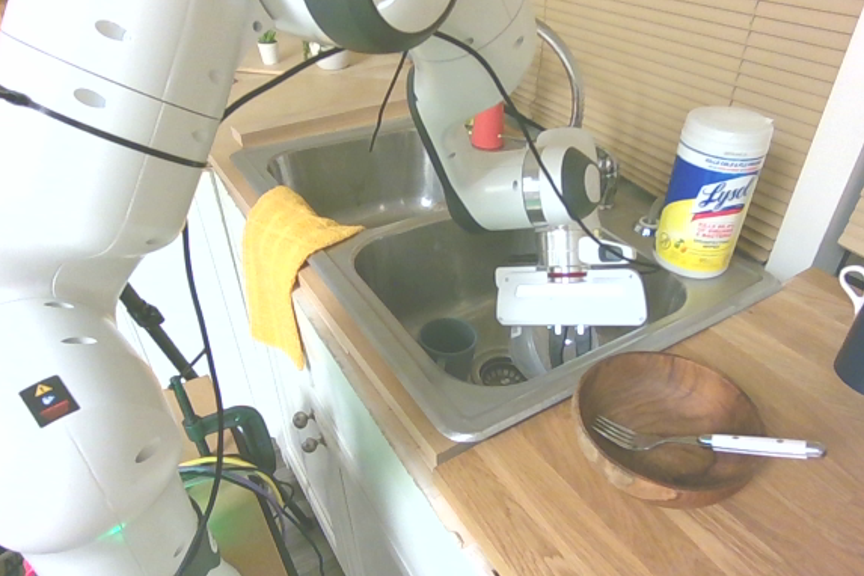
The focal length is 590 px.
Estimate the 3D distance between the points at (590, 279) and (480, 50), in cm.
37.3
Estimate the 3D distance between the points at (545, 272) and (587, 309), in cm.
7.4
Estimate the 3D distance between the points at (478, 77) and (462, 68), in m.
0.017
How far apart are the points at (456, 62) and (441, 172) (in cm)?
19.1
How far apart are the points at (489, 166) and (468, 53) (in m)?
0.227
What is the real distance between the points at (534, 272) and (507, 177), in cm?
16.1
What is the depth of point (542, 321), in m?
0.786
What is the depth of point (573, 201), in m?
0.652
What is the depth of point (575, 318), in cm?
76.8
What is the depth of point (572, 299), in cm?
76.8
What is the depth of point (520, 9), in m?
0.461
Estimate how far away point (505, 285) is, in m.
0.800
